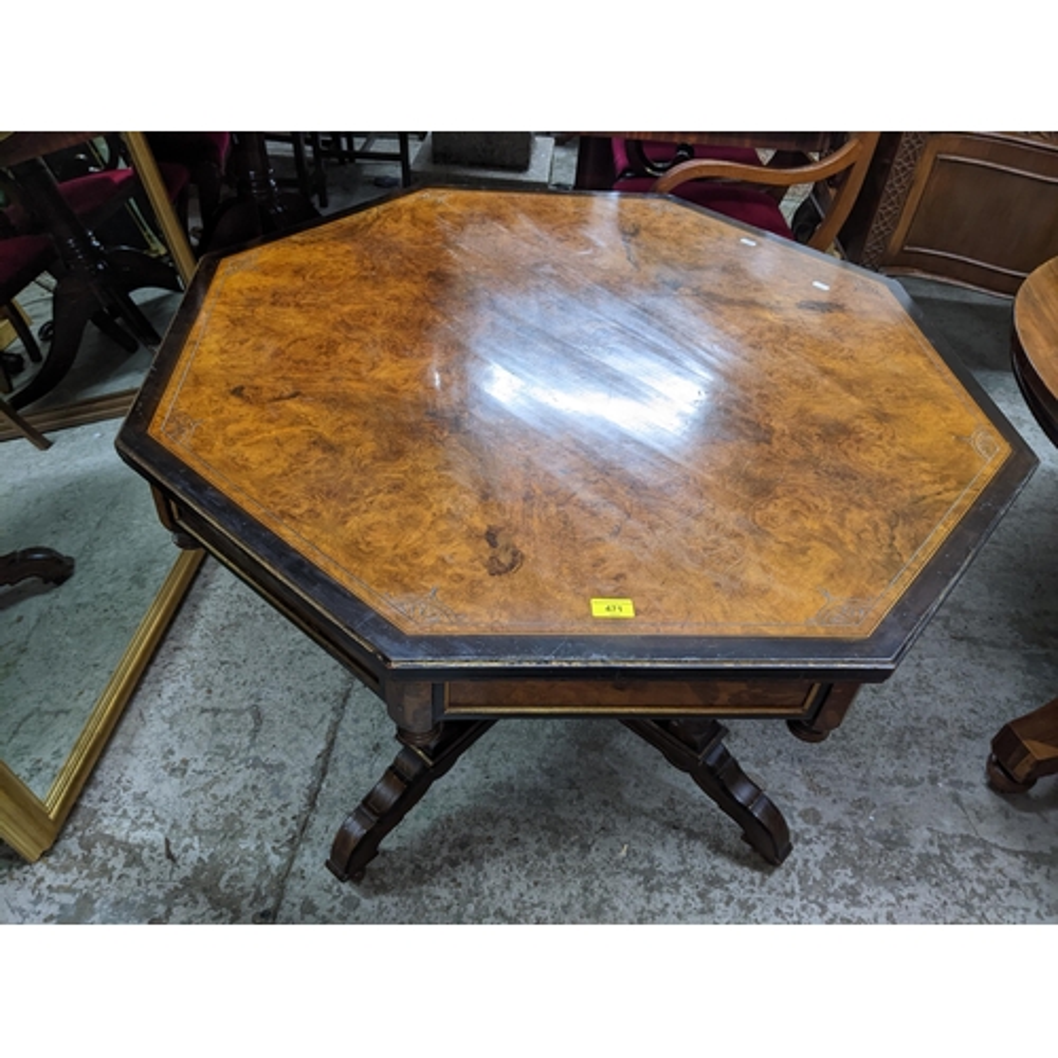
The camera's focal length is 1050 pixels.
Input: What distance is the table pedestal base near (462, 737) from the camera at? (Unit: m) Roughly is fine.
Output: 1.50 metres.
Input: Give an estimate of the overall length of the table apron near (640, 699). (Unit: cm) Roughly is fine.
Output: 48 centimetres.
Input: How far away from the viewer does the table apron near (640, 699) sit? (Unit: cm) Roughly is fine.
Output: 121 centimetres.
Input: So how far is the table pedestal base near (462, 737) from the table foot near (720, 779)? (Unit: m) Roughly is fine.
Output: 0.37 metres.
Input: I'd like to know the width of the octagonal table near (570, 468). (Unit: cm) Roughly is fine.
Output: 107 centimetres.
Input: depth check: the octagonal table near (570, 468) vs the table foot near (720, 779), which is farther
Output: The table foot.
